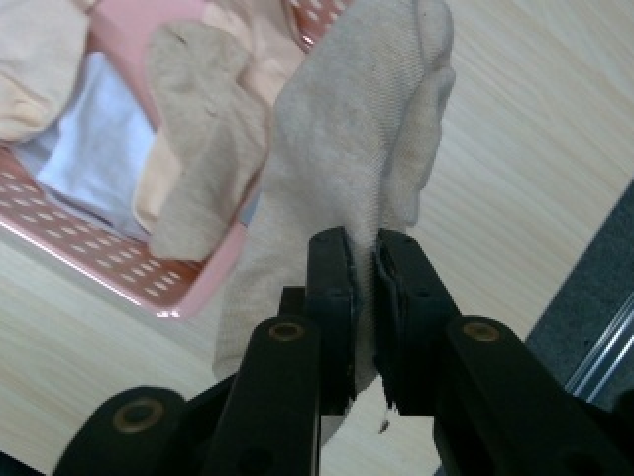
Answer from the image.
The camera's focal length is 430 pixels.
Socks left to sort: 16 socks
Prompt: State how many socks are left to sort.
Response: 16 socks

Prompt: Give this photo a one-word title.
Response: Socks

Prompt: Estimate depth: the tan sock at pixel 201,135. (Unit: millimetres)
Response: 292 mm

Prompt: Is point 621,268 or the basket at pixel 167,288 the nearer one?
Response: the basket at pixel 167,288

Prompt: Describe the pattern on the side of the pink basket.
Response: The side has rows of small oval holes.

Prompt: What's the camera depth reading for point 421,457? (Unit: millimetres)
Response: 338 mm

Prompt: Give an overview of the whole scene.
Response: A black gripper holds a beige sock above a pale surface with a wood grain. Beside it is a pink basket containing more socks in beige, cream and light blue.

